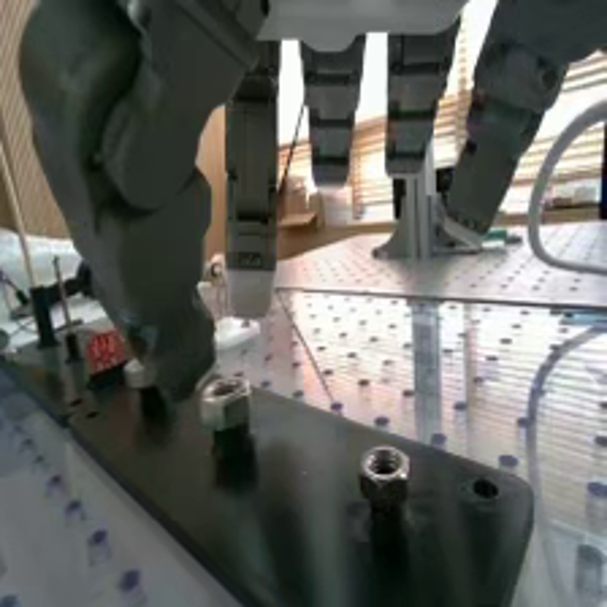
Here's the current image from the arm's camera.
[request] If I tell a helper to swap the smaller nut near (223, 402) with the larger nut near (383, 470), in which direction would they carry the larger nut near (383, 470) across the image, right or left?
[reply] Left.
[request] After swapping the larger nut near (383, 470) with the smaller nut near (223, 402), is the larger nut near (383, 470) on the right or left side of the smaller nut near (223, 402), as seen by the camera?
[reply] Left.
